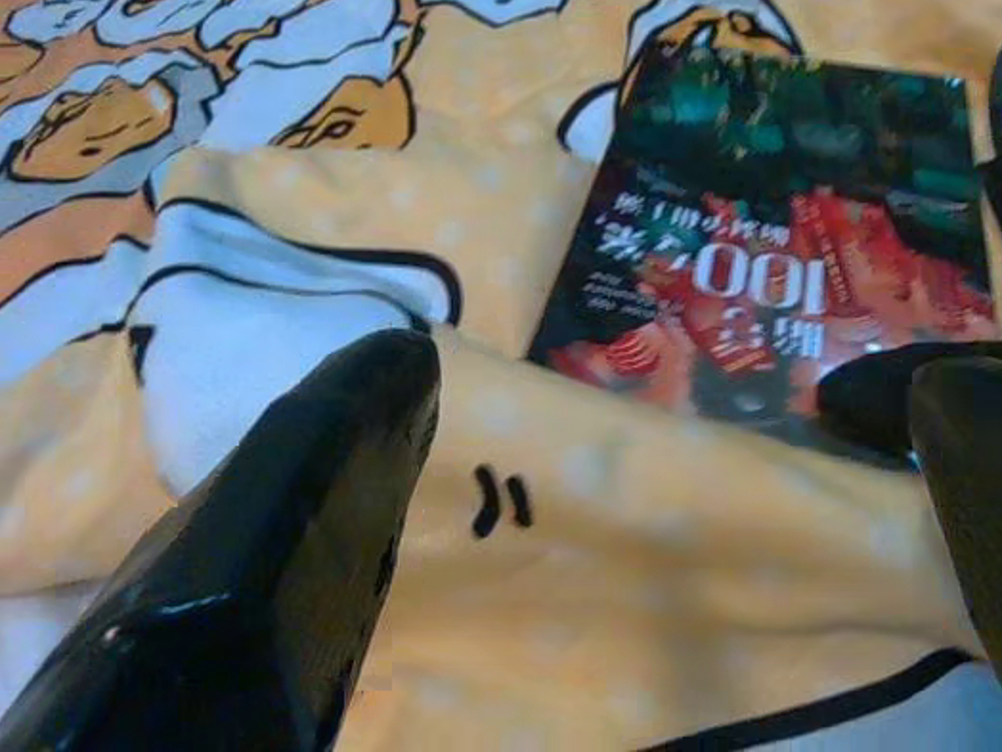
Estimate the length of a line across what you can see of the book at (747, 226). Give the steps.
Actual size ≈ 13.6 cm
Edge pixels: (594, 186), (989, 291)
Size in the image = √((989 − 594)² + (291 − 186)²) = 409 px
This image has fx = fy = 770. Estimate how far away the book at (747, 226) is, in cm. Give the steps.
Depth = focal length × actual size ÷ size in the image = 770 × 13.6 ÷ 409 = 25.6 cm
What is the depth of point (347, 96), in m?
0.433
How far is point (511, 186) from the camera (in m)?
0.290
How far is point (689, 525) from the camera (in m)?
0.182
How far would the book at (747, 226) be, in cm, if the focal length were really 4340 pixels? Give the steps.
Depth = focal length × actual size ÷ size in the image = 4340 × 13.6 ÷ 409 = 144.3 cm
